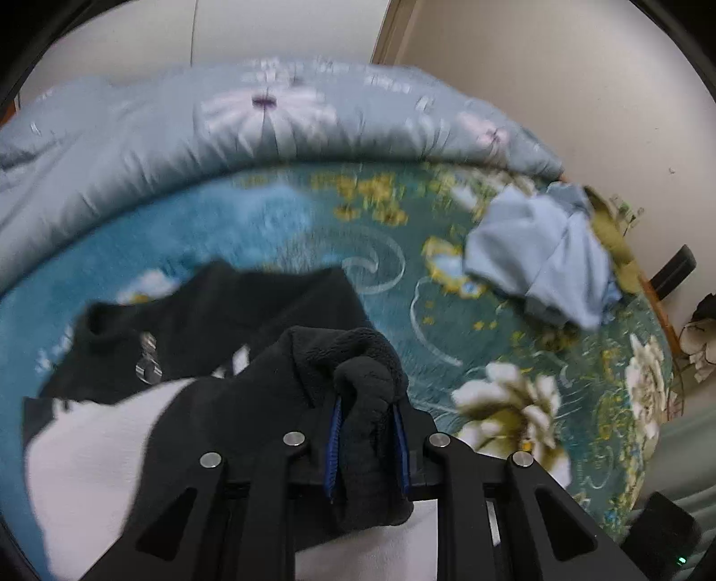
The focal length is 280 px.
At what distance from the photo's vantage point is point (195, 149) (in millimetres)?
249

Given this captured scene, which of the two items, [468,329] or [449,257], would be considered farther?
[449,257]

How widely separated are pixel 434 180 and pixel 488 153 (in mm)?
189

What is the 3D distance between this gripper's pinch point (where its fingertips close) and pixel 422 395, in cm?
9.8

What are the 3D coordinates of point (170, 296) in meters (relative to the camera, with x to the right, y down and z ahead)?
(-0.152, -0.014, 0.181)

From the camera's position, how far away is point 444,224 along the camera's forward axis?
33.4 cm

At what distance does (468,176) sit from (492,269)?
0.835ft

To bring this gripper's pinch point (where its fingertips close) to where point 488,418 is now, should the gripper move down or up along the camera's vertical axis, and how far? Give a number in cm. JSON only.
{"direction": "down", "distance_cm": 5.4}

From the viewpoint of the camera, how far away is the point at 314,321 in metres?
0.183

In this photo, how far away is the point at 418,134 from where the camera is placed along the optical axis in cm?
37.6

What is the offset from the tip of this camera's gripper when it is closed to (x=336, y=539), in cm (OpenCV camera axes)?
(-1.6, 10.8, 0.1)

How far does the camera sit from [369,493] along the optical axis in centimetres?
8.6

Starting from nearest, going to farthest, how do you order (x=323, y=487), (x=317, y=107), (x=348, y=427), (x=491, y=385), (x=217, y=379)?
(x=323, y=487) → (x=348, y=427) → (x=217, y=379) → (x=491, y=385) → (x=317, y=107)

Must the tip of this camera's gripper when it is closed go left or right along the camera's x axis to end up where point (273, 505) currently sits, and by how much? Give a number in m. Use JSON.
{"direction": "left", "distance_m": 0.020}

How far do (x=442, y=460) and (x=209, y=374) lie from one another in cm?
16.3

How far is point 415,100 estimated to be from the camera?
438mm

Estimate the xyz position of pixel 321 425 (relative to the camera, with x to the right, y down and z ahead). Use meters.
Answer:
(-0.013, 0.036, 0.084)

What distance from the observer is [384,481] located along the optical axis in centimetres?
8.9

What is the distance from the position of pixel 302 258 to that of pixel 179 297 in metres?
0.121

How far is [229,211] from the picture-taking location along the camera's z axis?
271mm

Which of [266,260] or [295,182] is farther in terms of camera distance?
[295,182]

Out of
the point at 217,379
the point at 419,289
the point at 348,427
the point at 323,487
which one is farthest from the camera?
the point at 419,289

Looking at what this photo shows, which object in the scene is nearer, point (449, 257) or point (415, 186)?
point (449, 257)

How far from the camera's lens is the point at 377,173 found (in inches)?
14.57

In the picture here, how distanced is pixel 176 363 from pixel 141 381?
0.036 metres

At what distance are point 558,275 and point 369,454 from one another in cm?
27.1

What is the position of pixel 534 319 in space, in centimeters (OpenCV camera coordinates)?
(20.4, 0.7, 28.0)
